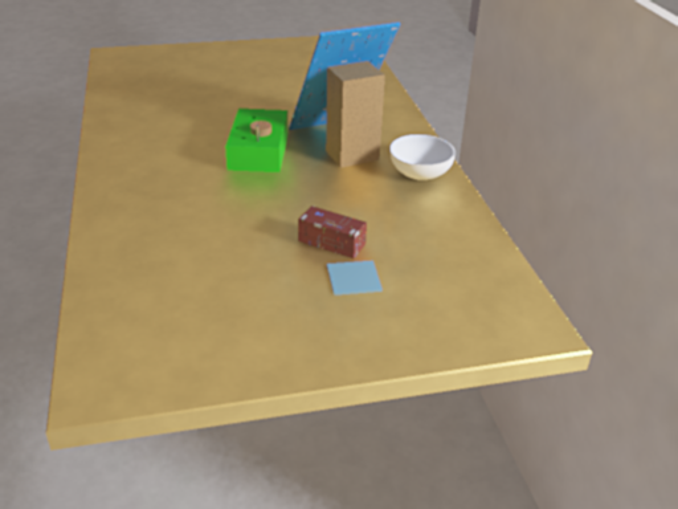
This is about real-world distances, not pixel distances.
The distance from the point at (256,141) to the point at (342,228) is 26.0 cm.
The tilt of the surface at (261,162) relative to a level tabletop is 90°.
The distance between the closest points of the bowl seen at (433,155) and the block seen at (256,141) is 16.8 cm.
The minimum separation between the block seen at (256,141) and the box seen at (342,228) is 15.9 cm.
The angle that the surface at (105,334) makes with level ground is 0°.
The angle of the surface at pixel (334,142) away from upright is 0°.
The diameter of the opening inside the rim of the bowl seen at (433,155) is 9.4 cm.
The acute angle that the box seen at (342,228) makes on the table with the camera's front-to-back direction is 64°.
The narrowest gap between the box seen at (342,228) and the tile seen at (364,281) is 1.0 cm.
